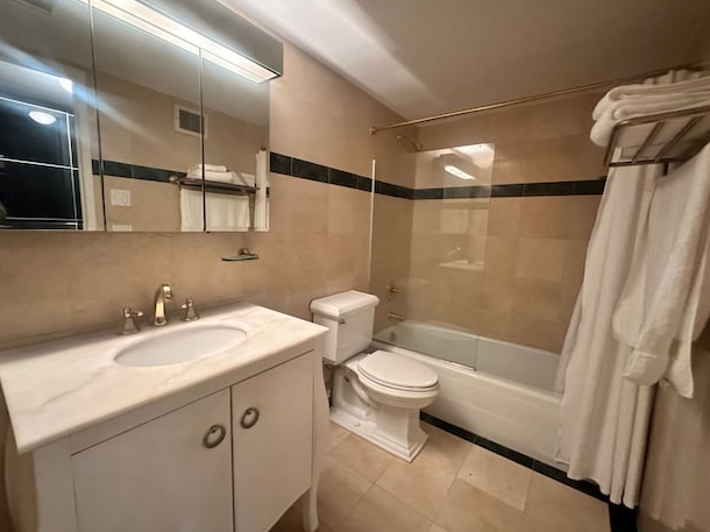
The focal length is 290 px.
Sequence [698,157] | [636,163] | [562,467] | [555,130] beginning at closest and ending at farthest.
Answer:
[698,157] < [636,163] < [562,467] < [555,130]

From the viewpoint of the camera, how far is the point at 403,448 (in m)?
1.63

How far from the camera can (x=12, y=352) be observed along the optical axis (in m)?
0.81

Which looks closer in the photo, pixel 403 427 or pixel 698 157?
pixel 698 157

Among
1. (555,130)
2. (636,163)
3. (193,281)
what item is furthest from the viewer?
(555,130)

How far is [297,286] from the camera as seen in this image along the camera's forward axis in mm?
1687

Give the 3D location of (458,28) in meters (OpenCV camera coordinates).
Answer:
(0.47, -1.09, 1.34)

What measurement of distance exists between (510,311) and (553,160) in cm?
114

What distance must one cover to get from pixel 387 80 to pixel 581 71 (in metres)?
1.11

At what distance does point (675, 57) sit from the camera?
5.03 feet

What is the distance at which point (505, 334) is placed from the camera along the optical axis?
2317 millimetres

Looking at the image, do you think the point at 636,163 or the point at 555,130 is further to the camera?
the point at 555,130

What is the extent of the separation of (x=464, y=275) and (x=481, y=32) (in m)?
1.59

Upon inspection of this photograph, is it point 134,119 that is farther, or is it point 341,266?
point 341,266

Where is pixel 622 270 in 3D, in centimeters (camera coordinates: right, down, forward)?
(94, 2, 105)

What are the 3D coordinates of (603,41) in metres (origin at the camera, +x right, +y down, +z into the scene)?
(1.19, -1.07, 1.41)

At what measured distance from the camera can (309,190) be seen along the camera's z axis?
65.9 inches

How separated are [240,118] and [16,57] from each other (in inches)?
26.5

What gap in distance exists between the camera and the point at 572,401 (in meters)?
1.21

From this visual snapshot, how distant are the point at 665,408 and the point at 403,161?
2.09m

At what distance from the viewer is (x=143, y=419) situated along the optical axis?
25.2 inches

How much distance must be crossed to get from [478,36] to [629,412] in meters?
1.69

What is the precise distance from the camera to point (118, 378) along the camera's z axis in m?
0.70
